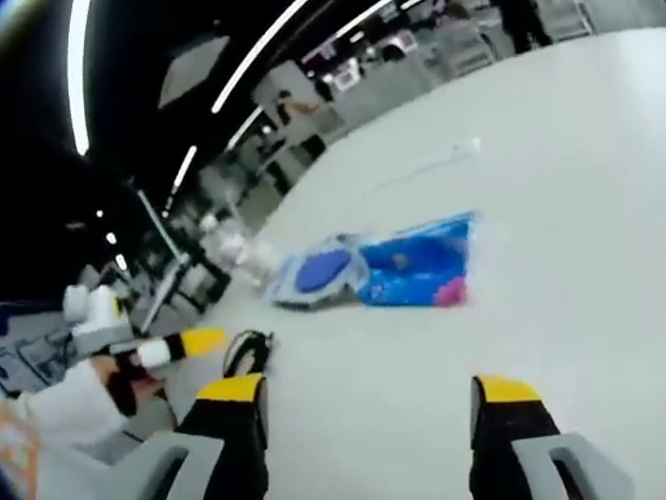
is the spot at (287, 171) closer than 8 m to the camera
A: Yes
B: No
A
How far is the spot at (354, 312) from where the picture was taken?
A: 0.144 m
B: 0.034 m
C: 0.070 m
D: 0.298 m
D
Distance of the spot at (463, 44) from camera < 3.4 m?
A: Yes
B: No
A
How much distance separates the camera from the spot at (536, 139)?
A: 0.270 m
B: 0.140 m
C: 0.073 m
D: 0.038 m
A
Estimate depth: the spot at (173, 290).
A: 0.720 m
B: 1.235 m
A
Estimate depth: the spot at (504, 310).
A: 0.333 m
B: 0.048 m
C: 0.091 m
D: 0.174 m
D
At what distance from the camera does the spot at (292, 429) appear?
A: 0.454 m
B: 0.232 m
B
